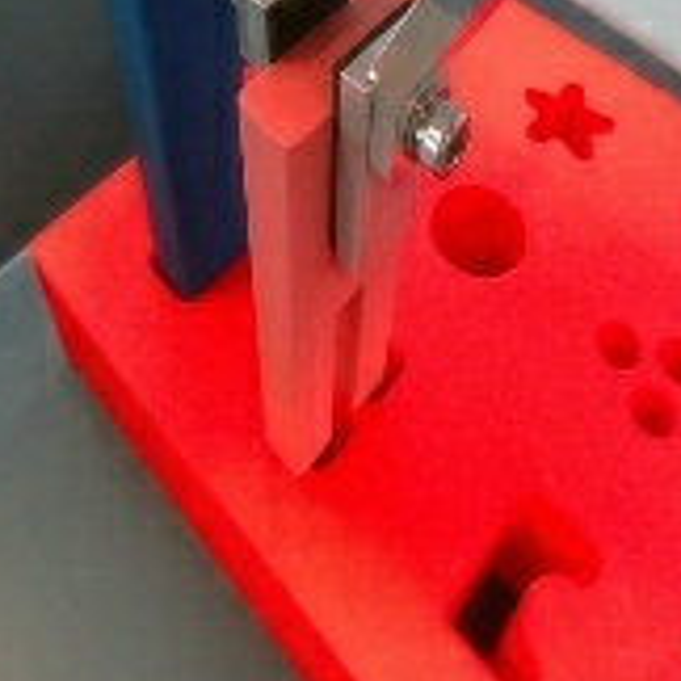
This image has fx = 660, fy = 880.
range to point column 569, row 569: 20.1 cm
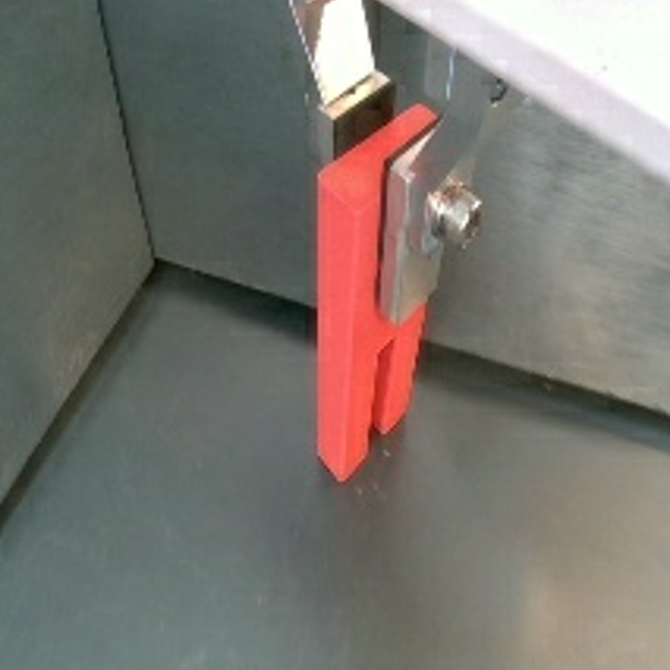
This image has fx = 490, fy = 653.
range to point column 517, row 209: 20.7 cm
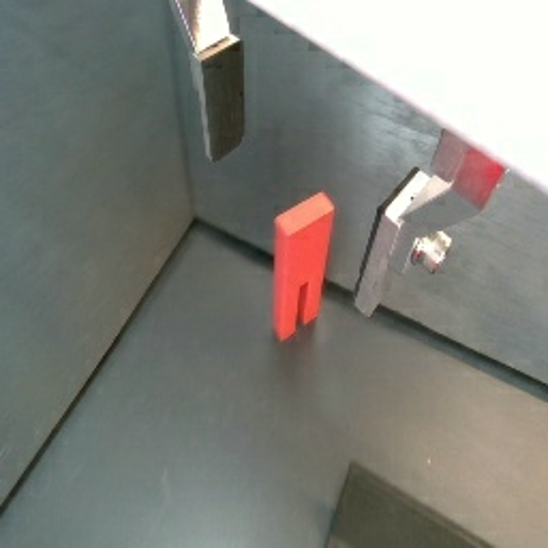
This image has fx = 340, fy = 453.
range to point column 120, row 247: 29.9 cm
